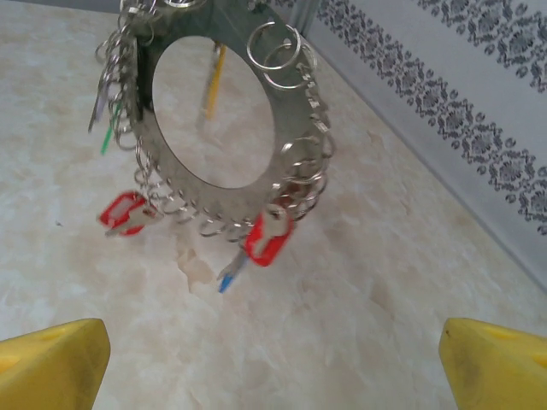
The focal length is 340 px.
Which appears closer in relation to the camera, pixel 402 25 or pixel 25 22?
pixel 25 22

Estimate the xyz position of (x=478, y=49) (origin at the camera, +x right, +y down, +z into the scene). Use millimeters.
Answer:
(312, -242, 507)

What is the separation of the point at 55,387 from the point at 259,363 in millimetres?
224

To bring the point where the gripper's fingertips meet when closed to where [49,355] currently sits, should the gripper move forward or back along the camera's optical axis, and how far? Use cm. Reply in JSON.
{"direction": "back", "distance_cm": 2.2}

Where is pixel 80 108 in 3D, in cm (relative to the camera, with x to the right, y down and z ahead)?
(-23.2, -12.1, 40.1)

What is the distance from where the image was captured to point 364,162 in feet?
1.686

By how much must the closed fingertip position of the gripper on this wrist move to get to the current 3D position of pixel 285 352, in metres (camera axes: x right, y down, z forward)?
(0.009, 0.088, 0.194)

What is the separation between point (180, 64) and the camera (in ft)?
1.750

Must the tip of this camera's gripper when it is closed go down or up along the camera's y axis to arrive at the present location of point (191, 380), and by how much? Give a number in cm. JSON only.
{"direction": "down", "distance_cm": 9.4}

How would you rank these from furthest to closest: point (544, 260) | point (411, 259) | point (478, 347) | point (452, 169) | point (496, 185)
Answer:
point (452, 169)
point (496, 185)
point (544, 260)
point (411, 259)
point (478, 347)

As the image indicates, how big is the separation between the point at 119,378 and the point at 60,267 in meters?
0.105

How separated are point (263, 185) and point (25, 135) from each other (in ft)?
0.998

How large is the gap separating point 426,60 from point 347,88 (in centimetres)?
15.0

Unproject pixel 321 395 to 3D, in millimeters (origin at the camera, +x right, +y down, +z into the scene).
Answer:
(39, 154, 274)

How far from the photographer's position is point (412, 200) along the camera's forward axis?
489 millimetres

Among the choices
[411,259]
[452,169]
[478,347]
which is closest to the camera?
[478,347]

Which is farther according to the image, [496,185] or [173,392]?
[496,185]

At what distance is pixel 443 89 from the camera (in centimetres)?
56.0

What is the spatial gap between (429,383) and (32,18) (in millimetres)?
692

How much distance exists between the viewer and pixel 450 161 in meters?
0.567

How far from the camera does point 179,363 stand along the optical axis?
0.257 meters

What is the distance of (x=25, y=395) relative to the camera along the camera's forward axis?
0.211ft

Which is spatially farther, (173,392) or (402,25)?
(402,25)

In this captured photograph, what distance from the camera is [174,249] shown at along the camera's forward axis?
0.318m

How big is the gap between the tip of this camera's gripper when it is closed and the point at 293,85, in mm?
114

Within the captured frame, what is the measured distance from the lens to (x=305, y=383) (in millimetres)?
277

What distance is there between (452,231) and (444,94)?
0.796ft
